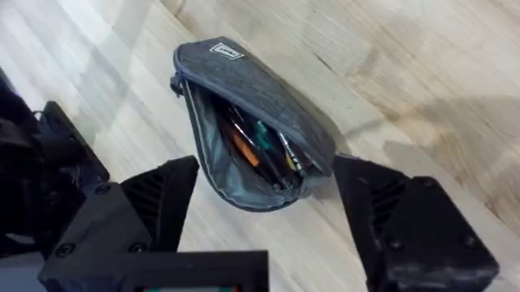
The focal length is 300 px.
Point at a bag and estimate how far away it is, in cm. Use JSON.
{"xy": [221, 73], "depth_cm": 30.6}
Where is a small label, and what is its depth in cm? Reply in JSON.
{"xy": [221, 49], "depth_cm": 34.8}
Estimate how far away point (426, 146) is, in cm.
30.4
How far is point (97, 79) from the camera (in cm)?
51.1
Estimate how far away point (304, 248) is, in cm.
37.6
